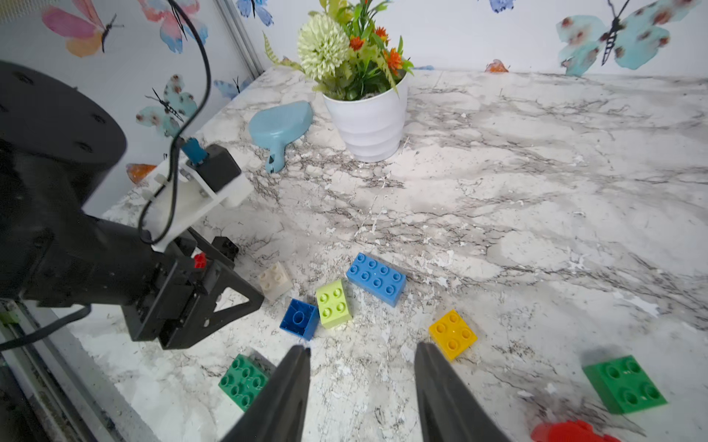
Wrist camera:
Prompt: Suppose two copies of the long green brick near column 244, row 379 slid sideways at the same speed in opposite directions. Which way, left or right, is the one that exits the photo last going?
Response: right

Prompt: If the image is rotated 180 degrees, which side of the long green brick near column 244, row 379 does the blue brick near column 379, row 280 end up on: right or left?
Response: left

